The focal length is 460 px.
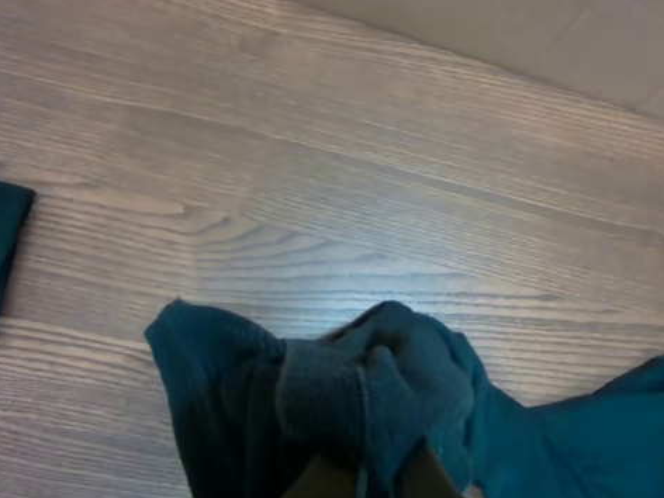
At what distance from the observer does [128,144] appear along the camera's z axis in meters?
0.433

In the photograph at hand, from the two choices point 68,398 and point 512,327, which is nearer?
point 68,398

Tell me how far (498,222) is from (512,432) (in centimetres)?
20.4

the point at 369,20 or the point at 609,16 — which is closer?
the point at 609,16

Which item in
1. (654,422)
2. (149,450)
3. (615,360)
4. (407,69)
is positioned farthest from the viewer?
(407,69)

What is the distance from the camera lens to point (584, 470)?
390mm

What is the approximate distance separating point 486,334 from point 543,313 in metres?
0.069

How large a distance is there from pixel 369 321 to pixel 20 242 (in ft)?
0.963

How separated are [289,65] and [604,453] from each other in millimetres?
487

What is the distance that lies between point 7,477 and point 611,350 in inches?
20.78

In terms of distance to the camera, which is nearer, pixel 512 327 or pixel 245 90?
pixel 512 327

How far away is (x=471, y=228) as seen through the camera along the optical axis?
0.455 meters

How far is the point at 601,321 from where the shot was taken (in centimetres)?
44.6

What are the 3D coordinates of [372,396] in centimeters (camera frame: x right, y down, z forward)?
(0.8, 2.8, 8.5)

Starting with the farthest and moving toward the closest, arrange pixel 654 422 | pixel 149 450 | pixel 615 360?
pixel 615 360
pixel 654 422
pixel 149 450

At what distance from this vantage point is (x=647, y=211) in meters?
0.491

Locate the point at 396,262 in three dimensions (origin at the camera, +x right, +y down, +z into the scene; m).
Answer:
(0.062, 0.013, 0.434)

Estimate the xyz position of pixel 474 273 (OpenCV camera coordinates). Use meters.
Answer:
(0.142, 0.025, 0.442)

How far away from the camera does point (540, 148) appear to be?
0.494 metres

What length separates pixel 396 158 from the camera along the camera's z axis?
466mm

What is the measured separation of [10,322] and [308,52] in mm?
363

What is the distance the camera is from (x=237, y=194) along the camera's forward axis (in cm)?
43.3

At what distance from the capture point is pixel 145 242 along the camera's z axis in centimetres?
41.0
